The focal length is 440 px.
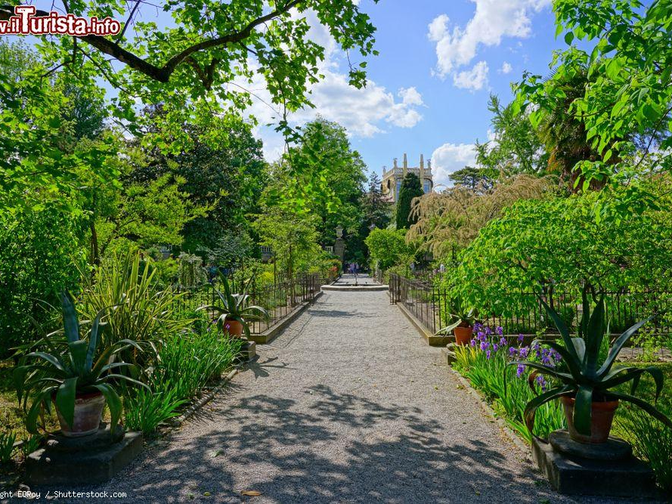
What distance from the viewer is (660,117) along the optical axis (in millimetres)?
3723

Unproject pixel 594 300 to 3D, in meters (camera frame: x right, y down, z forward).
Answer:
(3.48, 0.65, 5.81)

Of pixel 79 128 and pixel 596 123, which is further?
pixel 79 128

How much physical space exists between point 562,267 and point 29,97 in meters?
7.92

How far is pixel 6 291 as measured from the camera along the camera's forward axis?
240 inches

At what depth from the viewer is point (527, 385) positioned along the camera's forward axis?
15.4 ft

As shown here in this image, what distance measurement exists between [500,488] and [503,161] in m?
30.0

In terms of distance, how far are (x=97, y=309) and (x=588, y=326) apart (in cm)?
540

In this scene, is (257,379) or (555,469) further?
(257,379)

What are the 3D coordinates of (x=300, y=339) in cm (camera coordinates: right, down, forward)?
(-80, 199, 990)

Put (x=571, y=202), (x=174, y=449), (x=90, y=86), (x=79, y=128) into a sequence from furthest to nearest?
(x=79, y=128) > (x=90, y=86) > (x=571, y=202) > (x=174, y=449)

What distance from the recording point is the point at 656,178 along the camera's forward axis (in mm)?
6147

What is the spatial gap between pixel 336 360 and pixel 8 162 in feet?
18.7

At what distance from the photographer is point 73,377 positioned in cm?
356

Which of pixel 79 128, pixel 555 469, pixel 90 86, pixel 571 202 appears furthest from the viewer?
pixel 79 128

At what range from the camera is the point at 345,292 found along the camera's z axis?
23900 millimetres

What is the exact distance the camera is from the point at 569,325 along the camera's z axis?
8.35 m

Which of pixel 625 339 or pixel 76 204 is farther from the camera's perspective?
pixel 76 204

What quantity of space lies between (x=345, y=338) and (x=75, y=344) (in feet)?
22.3

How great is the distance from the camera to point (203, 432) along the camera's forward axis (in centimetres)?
448

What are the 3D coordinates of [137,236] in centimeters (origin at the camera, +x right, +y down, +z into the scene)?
(-617, -47, 1368)

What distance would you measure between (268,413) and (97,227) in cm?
846

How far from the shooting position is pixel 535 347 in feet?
18.1
